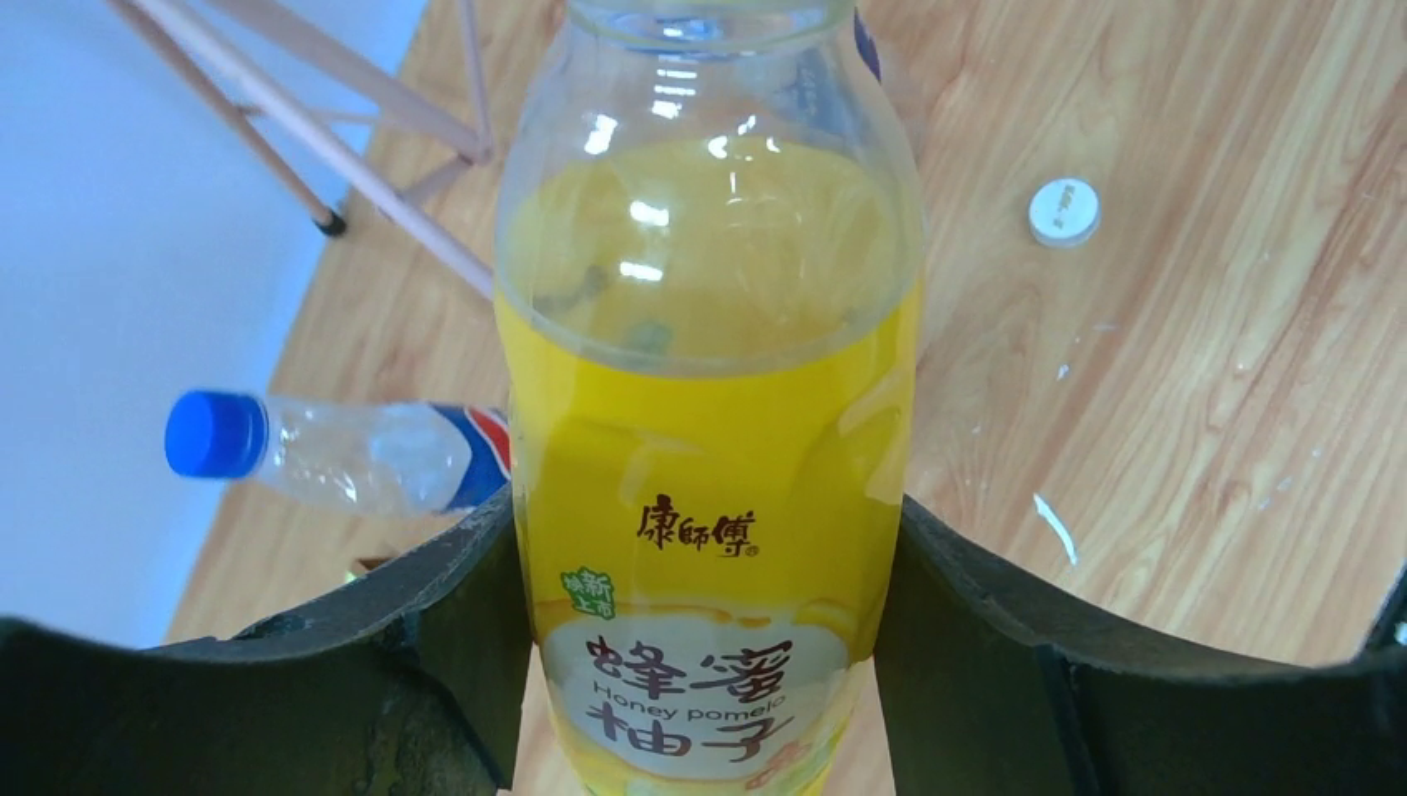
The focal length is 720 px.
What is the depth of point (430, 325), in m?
0.530
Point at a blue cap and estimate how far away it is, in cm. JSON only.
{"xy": [218, 423], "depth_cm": 23.7}
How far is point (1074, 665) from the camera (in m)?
0.063
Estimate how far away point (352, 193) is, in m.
0.600
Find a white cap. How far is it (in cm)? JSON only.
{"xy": [1062, 214], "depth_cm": 32.8}
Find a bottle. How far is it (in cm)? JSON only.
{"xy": [402, 460], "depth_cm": 28.6}
